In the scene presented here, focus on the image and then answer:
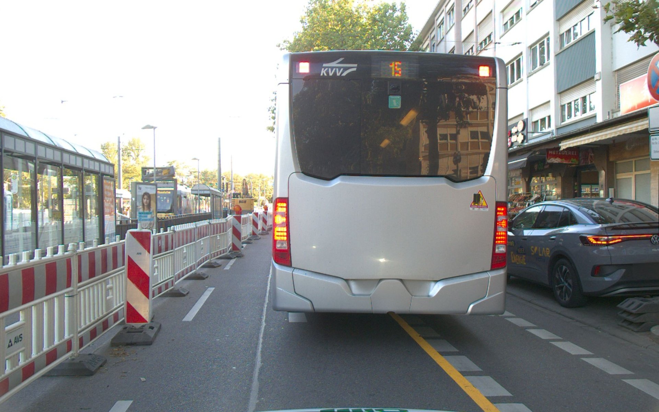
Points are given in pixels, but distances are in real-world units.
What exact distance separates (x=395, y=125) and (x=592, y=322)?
407 cm

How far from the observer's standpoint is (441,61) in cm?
578

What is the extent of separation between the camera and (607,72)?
1877 centimetres

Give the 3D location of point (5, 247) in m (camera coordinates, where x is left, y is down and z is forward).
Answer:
(5.46, 0.71, 9.18)

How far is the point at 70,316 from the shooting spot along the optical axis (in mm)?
4937

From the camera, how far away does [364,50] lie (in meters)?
5.81

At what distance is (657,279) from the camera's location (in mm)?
7685

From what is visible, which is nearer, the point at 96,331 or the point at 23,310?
the point at 23,310

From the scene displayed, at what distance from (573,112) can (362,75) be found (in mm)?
18130

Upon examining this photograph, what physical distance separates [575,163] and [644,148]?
10.2 ft

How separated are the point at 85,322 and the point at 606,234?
681cm

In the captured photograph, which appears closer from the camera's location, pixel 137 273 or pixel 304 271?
pixel 304 271

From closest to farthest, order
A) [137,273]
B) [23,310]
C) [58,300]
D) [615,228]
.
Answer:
[23,310]
[58,300]
[137,273]
[615,228]

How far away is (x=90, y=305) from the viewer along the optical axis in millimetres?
5809

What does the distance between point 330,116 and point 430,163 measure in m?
1.13

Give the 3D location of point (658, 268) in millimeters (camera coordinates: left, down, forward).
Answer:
(-4423, 857, 7585)

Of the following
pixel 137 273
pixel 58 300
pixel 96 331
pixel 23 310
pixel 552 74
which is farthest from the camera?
pixel 552 74

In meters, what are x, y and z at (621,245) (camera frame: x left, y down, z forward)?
(-3.99, 0.57, 7.74)

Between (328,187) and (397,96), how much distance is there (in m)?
1.14

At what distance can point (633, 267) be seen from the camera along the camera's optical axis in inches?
305

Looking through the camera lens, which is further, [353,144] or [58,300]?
[353,144]

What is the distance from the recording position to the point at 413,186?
5.72 metres

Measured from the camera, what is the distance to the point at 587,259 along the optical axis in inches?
315
